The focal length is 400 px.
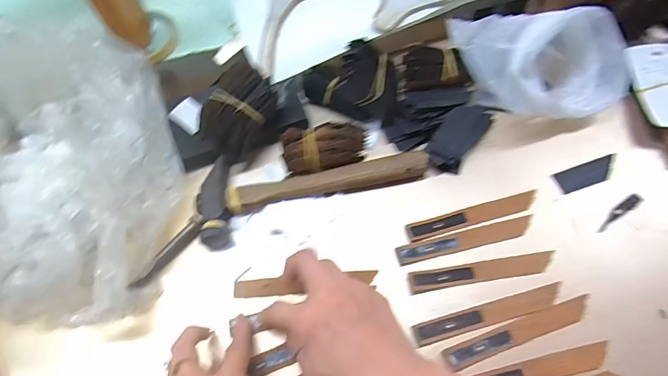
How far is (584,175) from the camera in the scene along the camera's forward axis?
386 millimetres

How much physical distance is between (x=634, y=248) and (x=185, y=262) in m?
0.389

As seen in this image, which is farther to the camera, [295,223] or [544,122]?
[544,122]

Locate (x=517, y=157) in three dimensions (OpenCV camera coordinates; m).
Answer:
(0.179, -0.030, 0.398)

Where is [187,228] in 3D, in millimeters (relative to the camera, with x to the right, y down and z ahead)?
(-134, 37, 367)

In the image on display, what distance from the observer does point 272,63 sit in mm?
432

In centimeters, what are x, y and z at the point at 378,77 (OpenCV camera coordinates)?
(4.3, -10.7, 38.7)

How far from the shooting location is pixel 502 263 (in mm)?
351

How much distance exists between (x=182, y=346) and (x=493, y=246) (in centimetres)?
26.4

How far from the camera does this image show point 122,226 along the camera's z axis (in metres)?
0.327

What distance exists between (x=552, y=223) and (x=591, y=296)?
6.6 cm

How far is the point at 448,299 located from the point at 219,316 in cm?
19.4

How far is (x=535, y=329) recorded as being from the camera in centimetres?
32.3

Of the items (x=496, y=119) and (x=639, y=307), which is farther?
(x=496, y=119)

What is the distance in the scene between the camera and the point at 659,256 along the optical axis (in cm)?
34.0

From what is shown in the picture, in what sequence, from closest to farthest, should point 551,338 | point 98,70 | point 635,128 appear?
point 551,338 → point 98,70 → point 635,128

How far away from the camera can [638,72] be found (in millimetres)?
405

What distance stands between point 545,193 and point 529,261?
7.0 centimetres

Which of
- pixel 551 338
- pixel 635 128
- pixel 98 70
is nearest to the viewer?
pixel 551 338

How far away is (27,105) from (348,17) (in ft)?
1.108

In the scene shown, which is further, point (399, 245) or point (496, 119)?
point (496, 119)

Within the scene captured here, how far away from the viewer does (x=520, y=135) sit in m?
0.410

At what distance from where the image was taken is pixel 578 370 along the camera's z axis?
1.013 ft
